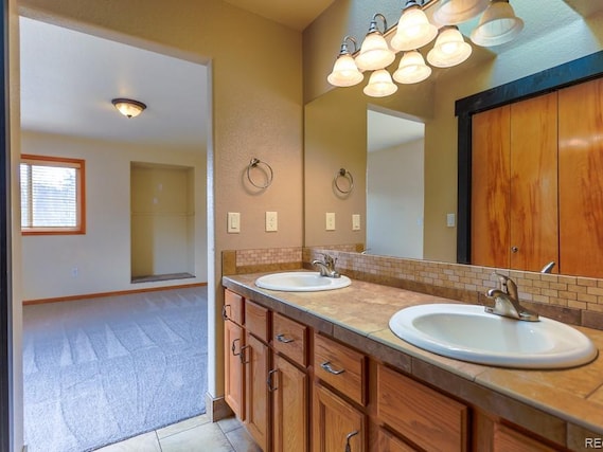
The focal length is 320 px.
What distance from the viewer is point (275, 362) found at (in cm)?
133

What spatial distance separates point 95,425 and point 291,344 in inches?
55.5

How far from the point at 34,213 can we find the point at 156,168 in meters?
1.76

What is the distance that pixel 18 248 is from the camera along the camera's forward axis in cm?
138

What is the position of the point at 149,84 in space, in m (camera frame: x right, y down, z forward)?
(-1.28, -1.20, 2.78)

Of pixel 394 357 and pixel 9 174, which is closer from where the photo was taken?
pixel 394 357

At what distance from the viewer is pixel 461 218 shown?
4.20ft

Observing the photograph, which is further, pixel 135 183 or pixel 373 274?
pixel 135 183

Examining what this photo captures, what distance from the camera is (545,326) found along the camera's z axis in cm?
82

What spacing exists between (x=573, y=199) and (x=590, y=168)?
99mm

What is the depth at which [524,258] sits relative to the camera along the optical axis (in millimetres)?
1057

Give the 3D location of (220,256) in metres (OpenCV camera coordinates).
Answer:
(-0.44, 0.17, 1.79)

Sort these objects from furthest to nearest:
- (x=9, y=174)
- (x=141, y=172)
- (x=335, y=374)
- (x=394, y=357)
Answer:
(x=141, y=172) → (x=9, y=174) → (x=335, y=374) → (x=394, y=357)

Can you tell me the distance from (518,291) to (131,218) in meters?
5.64

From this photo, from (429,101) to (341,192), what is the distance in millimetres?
728

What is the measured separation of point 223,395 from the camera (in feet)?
6.04

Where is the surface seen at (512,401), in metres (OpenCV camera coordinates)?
(0.37, 0.31, 0.55)

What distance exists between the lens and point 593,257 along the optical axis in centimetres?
92

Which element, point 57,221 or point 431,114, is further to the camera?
point 57,221

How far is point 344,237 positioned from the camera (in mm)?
1912

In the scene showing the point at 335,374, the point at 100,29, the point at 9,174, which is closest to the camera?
the point at 335,374

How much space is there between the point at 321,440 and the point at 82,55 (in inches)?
110

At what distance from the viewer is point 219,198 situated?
1.78 m
